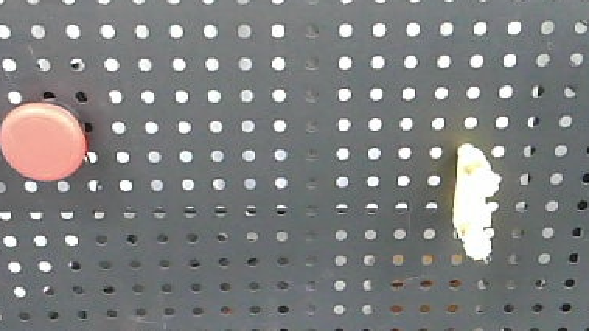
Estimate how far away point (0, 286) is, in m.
0.415
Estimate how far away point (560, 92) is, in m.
0.376
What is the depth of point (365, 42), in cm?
36.1
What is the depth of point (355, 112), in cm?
37.8
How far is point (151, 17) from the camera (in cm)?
35.2
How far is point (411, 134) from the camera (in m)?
0.383
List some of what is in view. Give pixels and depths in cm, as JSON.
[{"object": "black perforated pegboard panel", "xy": [278, 64], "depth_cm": 36.5}]
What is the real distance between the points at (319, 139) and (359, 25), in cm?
6.0
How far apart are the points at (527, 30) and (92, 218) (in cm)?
23.6
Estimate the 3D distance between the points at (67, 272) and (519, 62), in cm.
25.7
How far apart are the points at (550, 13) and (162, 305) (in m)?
0.250
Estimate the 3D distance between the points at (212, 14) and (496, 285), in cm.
20.9
